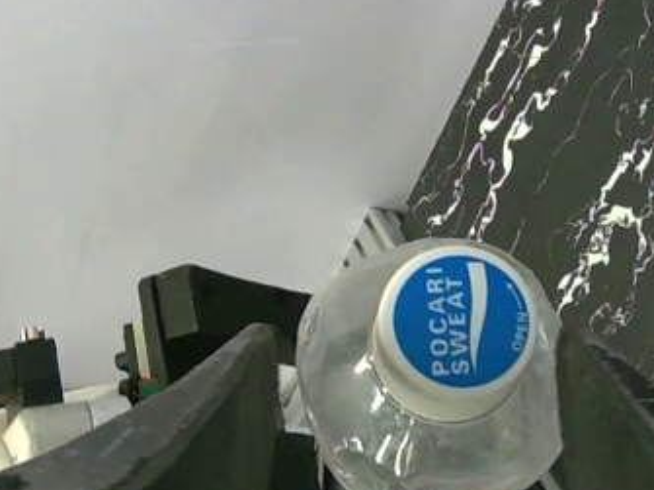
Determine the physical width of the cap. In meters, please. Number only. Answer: 0.029
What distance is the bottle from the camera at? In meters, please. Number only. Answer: 0.135
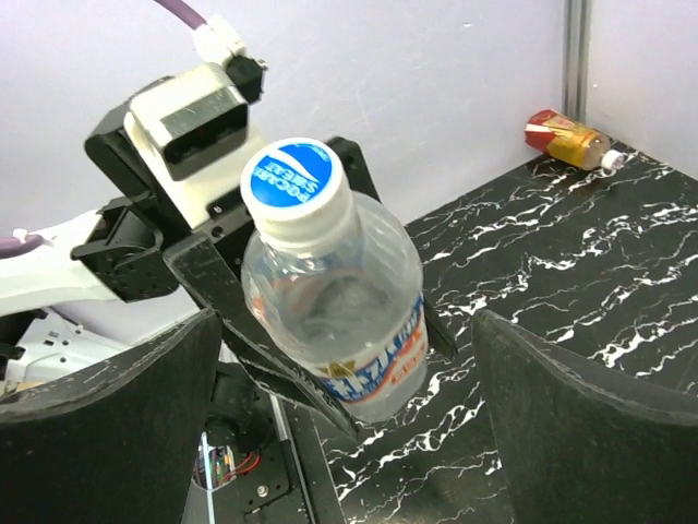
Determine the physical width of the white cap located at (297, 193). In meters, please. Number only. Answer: 0.029
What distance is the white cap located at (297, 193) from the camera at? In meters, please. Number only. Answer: 0.118
